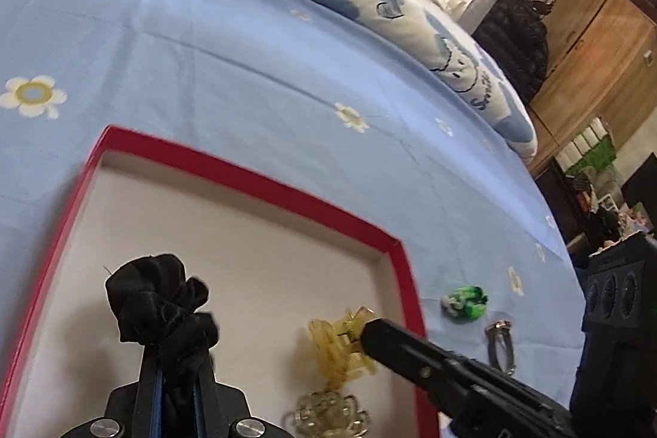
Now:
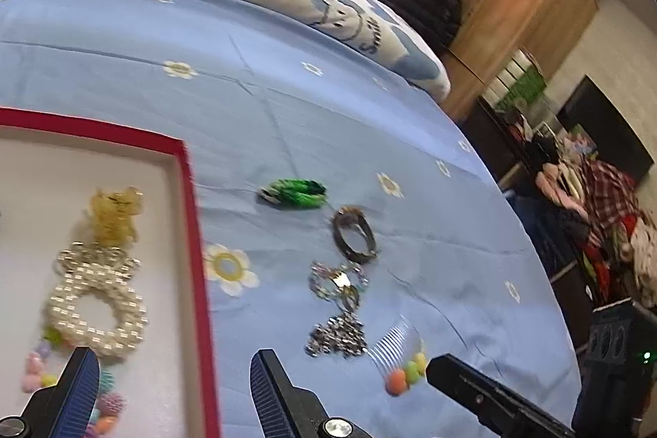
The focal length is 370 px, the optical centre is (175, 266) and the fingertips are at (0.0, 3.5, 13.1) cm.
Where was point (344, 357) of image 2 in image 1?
out of view
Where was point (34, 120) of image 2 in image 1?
[217, 169]
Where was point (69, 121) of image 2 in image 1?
[263, 182]
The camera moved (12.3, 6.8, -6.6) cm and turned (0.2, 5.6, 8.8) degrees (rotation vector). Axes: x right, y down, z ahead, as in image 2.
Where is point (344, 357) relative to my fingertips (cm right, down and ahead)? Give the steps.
Match in image 1: out of view, so can't triangulate
Depth by eye ≈ 25.9 cm
Right of the camera ≈ 13.1 cm
Down from the camera ≈ 7.1 cm
Offset = (right, down, depth) - fingertips = (13.1, 7.1, 25.9) - (0.0, 3.5, 13.1) = (13.1, 3.6, 12.8) cm
Would the fingertips close on that exact spot? no
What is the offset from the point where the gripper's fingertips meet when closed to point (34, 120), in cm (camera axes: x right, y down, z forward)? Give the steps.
Match in image 1: (217, 169)
Lens distortion: too large to triangulate
Depth by eye ≈ 27.6 cm
Right of the camera ≈ -11.8 cm
Down from the camera ≈ -12.2 cm
Offset = (right, down, depth) - fingertips = (-11.8, -12.2, 27.6) - (0.0, 3.5, 13.1) = (-11.8, -15.7, 14.5) cm
Would the fingertips close on that exact spot? no
